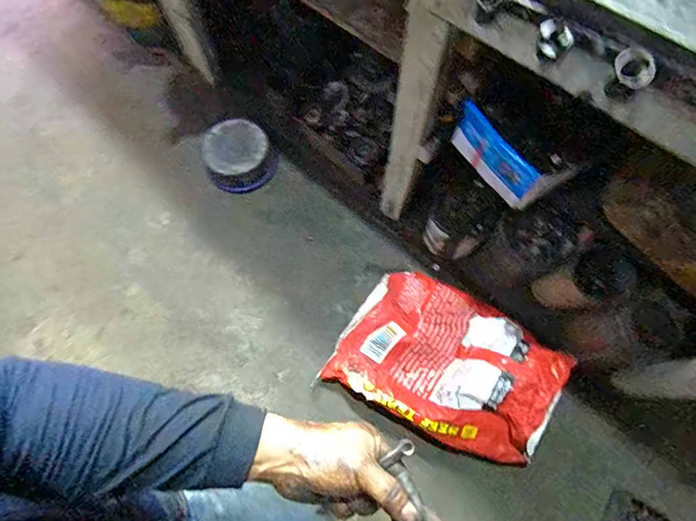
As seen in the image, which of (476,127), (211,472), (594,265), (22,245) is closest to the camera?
(211,472)

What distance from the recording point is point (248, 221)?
4.118 ft

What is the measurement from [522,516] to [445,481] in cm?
20.1

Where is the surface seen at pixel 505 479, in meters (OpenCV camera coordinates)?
(0.420, 0.585, 1.069)

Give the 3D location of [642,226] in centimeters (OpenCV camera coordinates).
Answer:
(52.0, -6.0, 71.1)

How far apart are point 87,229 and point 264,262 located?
1.885 feet

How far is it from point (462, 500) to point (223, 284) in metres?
0.894

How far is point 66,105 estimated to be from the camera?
151.4 centimetres

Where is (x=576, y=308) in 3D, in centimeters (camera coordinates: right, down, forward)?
(51.8, 10.9, 91.2)

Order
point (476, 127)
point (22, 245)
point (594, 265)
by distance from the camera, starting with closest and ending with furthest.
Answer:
point (476, 127), point (594, 265), point (22, 245)

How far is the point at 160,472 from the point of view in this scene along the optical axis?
32.0 centimetres

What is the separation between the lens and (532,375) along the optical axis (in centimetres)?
90.5

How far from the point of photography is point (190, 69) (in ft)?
4.396

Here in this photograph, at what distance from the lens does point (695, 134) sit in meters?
0.434

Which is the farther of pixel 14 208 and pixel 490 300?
pixel 14 208

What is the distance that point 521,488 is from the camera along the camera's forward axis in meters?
1.054

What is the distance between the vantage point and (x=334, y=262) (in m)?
1.188

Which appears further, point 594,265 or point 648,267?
point 594,265

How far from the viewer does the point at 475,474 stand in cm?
108.6

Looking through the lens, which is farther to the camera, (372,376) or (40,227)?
(40,227)

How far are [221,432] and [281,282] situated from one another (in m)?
0.869

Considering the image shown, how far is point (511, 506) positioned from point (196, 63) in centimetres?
160.9

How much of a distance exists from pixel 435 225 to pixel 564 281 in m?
0.328
